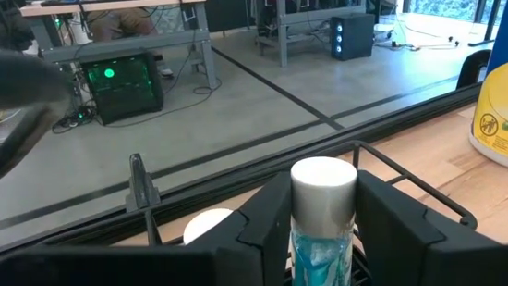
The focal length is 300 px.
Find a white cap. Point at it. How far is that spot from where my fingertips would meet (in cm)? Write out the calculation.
Where the fingertips would meet: pixel (325, 182), depth ~ 11.0 cm
White cap: pixel (323, 174), depth ~ 9.9 cm
Forward = object depth - fingertip depth = 9.9 - 11.0 = -1.1 cm
Right of the fingertips ~ -0.1 cm
Down from the fingertips ~ -0.5 cm
Distance = sqrt(forward**2 + right**2 + down**2) = sqrt((-1.1)**2 + (-0.1)**2 + (-0.5)**2) = 1.2 cm
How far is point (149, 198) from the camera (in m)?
0.244
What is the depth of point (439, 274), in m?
0.055
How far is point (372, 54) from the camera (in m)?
3.978
